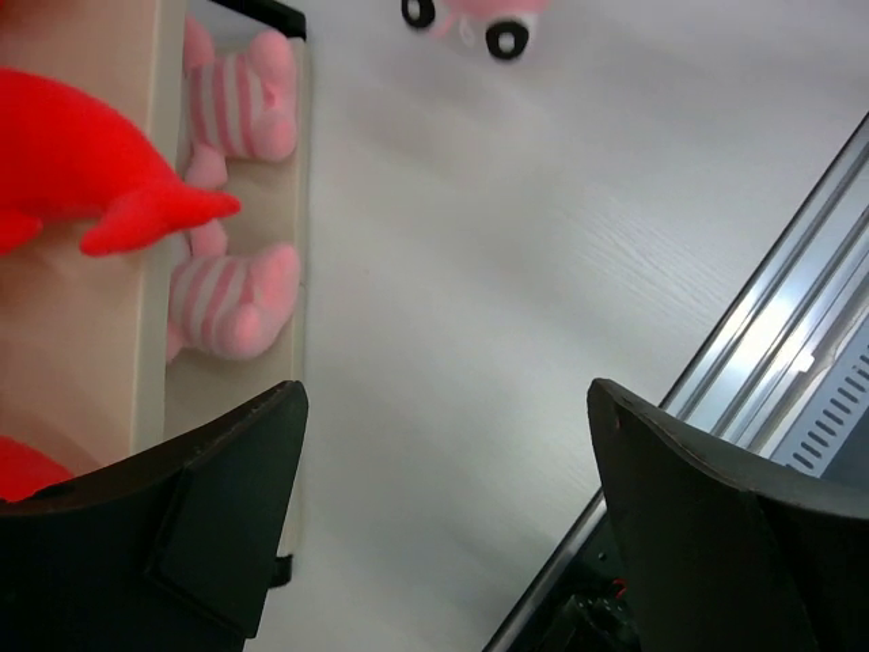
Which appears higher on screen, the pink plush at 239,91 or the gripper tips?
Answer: The pink plush at 239,91.
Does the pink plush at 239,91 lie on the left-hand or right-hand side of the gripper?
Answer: Left.
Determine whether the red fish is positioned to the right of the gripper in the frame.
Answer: No.
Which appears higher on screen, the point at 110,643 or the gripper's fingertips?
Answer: The gripper's fingertips.
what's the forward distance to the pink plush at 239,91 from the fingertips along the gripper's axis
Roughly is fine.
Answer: Roughly 0.33 metres.
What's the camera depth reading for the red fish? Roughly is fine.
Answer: Roughly 0.21 metres.
